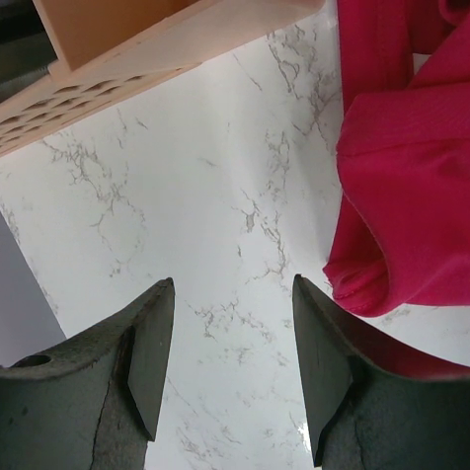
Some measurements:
The straight-line distance between the gripper tips and the crimson cloth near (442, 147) is 95 mm.
The straight-line distance between the gripper tips and the peach plastic organiser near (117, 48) is 89 mm.
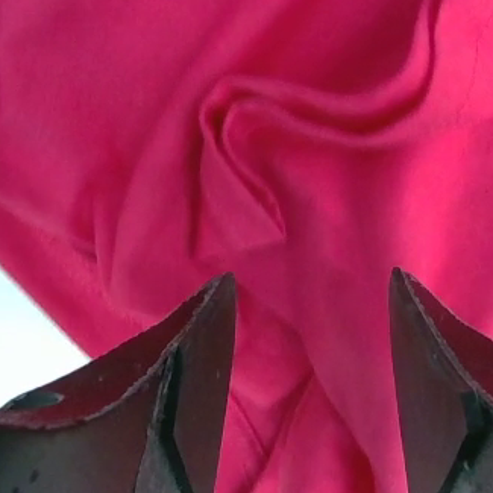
The straight-line distance between the gripper tips and the cloth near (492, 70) is 72 mm.
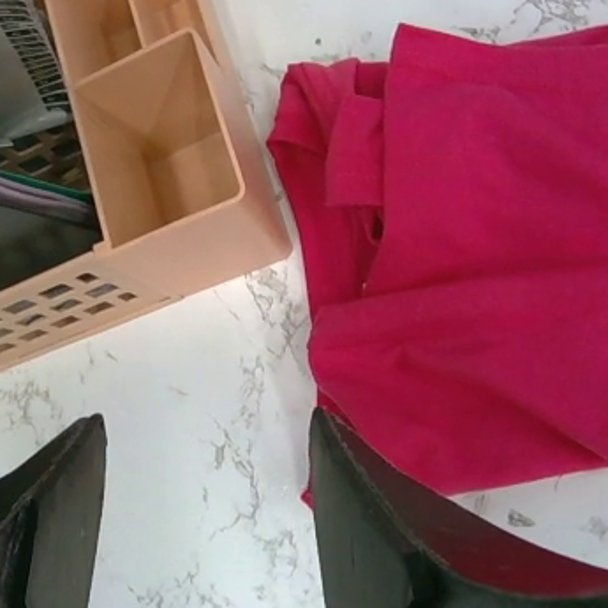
The straight-line distance between the gripper tips and the crimson cloth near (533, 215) is 213 mm.
